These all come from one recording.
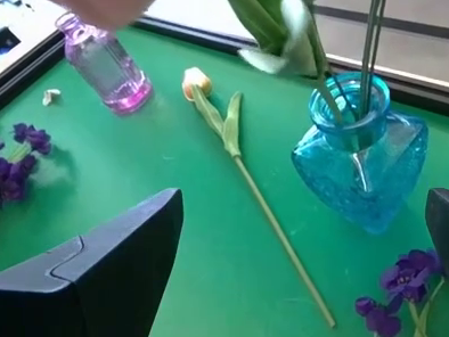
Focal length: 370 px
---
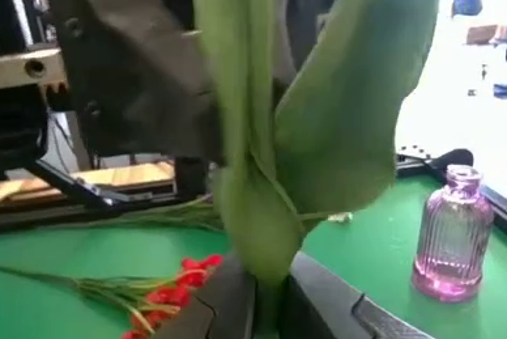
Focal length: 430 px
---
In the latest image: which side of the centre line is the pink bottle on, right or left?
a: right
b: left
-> a
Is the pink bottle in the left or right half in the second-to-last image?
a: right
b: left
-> b
